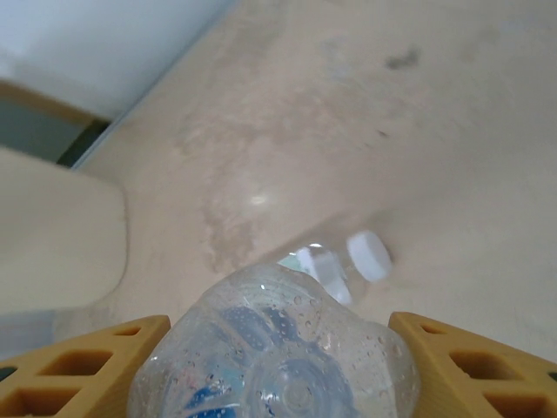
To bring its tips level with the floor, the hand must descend 217 mm.
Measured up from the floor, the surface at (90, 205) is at 67 mm.
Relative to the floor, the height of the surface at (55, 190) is 118 mm.
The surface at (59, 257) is 105 mm above the floor.
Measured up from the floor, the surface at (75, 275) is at 76 mm.
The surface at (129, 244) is 0 mm above the floor.
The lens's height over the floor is 296 mm.
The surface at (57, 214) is 115 mm above the floor.
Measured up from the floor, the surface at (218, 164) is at 0 mm.
